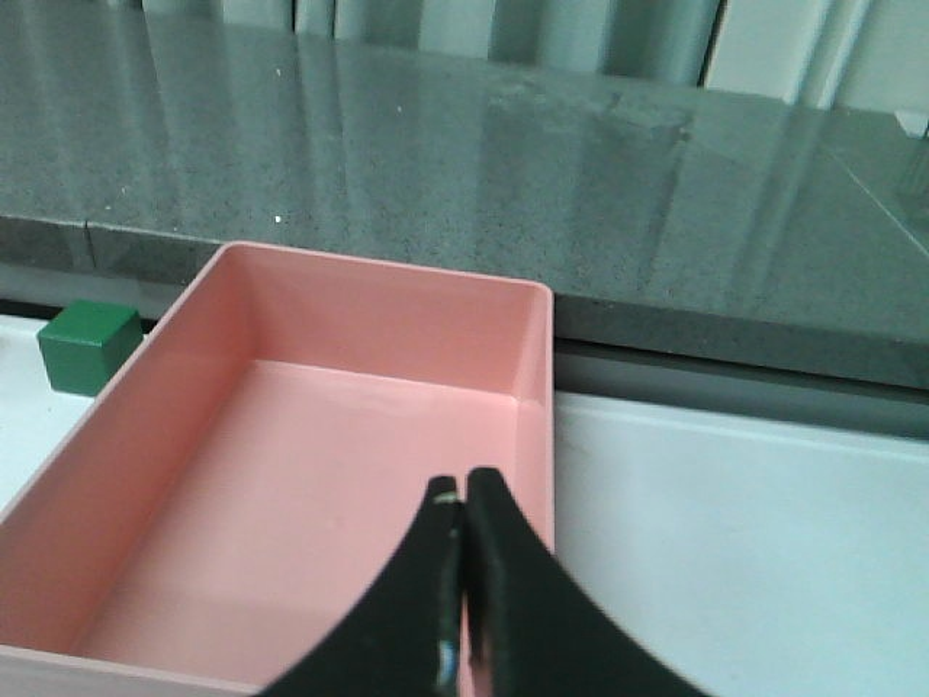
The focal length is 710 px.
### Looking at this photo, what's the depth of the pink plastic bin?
Close to 469 mm.

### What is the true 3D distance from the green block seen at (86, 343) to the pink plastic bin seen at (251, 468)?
My estimate is 149 mm.

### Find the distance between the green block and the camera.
It's 496 mm away.

